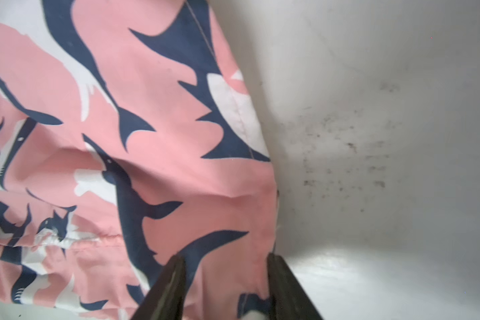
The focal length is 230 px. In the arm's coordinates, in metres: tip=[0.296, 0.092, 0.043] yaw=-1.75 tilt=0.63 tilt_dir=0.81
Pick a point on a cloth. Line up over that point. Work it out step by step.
Cloth: at (113, 169)
Spot straight below the gripper: (257, 226)
Offset right in the image ~ -0.091 m
Offset up in the image ~ 0.024 m
Image right, in the arm's axes = (cos(yaw), sin(yaw)) = (cos(-1.75), sin(-1.75)) = (-0.178, -0.984)
Image up, in the arm's axes = (-sin(yaw), cos(yaw)) = (0.984, -0.178)
Move = offset right * image right + offset up * image up = -0.091 * (-0.178, -0.984) + 0.024 * (0.984, -0.178) = (0.040, 0.085) m
New position = tip + move = (0.296, 0.092) + (0.040, 0.085) = (0.336, 0.177) m
Distance to move = sqrt(0.040**2 + 0.085**2) = 0.094 m
Already lined up (within 0.02 m)? 0.094 >= 0.02, so no
